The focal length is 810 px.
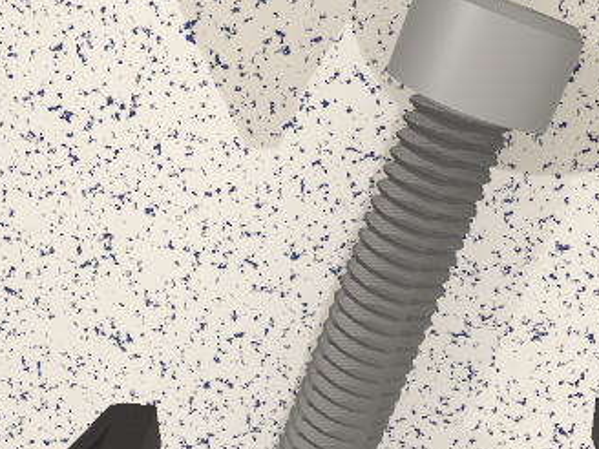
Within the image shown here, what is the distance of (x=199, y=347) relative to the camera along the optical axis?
7.35 inches

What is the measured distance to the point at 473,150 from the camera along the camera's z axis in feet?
0.456

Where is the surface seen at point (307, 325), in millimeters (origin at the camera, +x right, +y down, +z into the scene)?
(2, 22, 180)

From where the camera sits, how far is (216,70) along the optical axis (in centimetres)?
16.6

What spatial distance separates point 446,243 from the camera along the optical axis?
5.74 inches

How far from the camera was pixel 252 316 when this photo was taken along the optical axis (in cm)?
18.2

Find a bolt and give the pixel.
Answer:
(406, 250)

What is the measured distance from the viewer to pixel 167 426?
0.195 metres

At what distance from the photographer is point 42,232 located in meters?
0.185

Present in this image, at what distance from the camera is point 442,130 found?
137 millimetres
